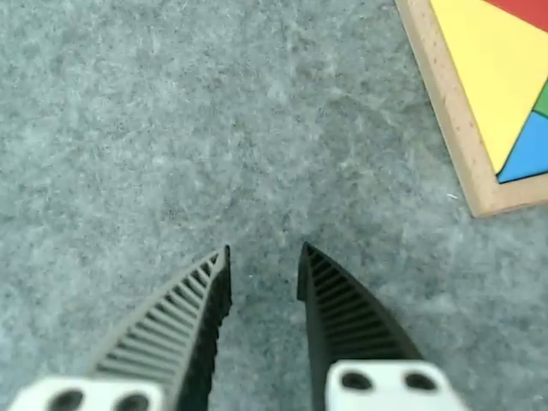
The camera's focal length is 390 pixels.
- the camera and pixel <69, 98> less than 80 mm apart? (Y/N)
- N
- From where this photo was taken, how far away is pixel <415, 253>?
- 141 mm
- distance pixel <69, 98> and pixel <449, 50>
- 144 mm
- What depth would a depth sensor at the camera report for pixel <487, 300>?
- 139 mm
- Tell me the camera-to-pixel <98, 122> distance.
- 146 mm
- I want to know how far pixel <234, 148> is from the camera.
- 145 mm
